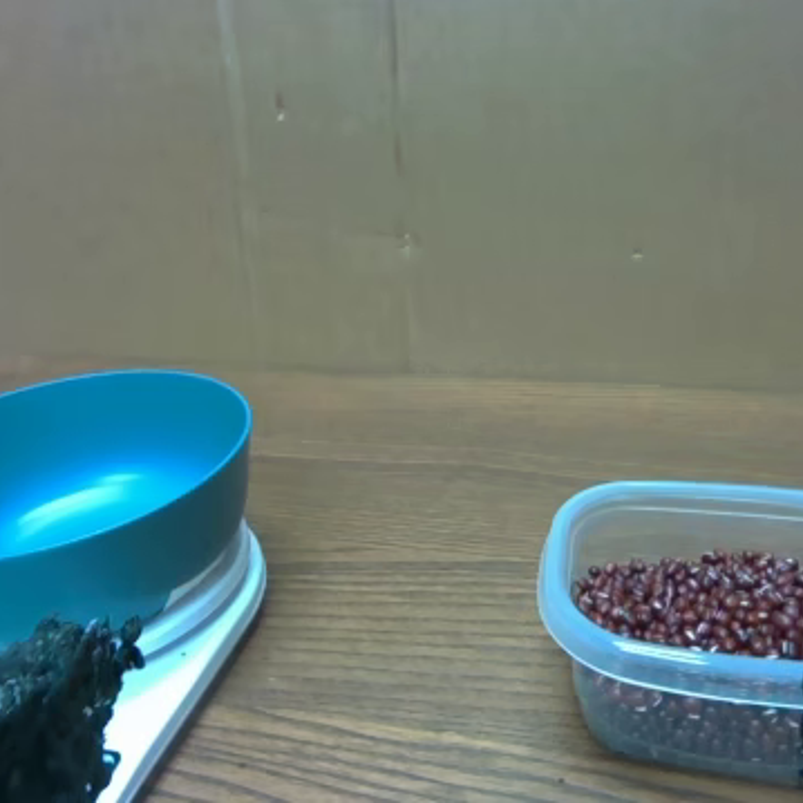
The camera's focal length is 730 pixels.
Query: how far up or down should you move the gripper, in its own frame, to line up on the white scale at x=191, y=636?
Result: 16.1 cm down
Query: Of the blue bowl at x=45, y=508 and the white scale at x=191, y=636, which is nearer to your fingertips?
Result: white scale
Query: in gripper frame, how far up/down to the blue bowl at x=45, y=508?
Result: 14.2 cm down
